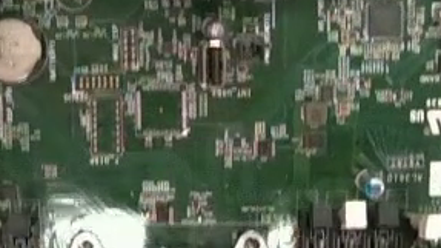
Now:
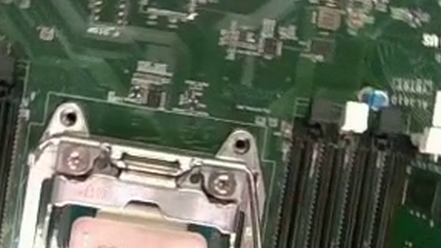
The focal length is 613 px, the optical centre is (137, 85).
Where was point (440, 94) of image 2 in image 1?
[433, 165]
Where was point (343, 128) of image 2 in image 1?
[345, 225]
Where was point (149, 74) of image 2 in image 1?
[154, 193]
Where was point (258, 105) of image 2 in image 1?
[262, 204]
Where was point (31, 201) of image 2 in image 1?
out of view
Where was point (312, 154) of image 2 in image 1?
[320, 243]
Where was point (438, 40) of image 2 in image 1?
[424, 115]
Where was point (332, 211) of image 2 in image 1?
out of view
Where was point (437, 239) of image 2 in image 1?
out of view
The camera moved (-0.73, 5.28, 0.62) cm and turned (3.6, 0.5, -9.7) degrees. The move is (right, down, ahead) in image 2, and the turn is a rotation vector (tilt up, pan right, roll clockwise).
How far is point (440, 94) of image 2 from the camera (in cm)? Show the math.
Same point in image 1: (433, 165)
Lens distortion: small
With the camera's turn undone = (433, 165) rotated by (-3.6, -0.5, 9.7) degrees = (409, 253)
Shift in y = 253 − 94 = 159 px
Pixels from centre = 253 − 85 = 168 px
Depth = (focal length × move down − pixels from centre × move ahead) / shift = (613 × 5.28 − 168 × 0.62) / 159 = (3236.64 − 104.16) / 159 = 3132.48 / 159 = 19.7 cm
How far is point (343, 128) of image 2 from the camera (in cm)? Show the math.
Same point in image 1: (345, 225)
Lens distortion: small
With the camera's turn undone = (345, 225) rotated by (-3.6, -0.5, 9.7) degrees = (313, 299)
Shift in y = 299 − 128 = 171 px
Pixels from centre = 299 − 85 = 214 px
Depth = (focal length × move down − pixels from centre × move ahead) / shift = (613 × 5.28 − 214 × 0.62) / 171 = (3236.64 − 132.68) / 171 = 3103.96 / 171 = 18.2 cm
